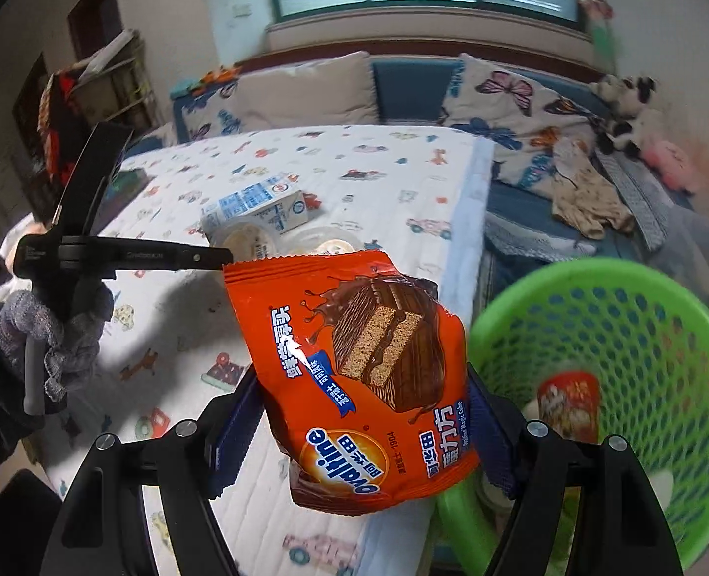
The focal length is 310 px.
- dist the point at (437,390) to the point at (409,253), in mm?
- Estimated: 184 millimeters.
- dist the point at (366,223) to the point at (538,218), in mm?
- Estimated: 677 millimeters.
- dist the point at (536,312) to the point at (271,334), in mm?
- Estimated: 208 millimeters.
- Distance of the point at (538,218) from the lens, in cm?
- It's 73 centimeters away.
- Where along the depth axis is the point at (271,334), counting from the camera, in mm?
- Looks like 101 millimeters.
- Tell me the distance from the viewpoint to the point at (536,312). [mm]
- Estimated at 214 millimeters.
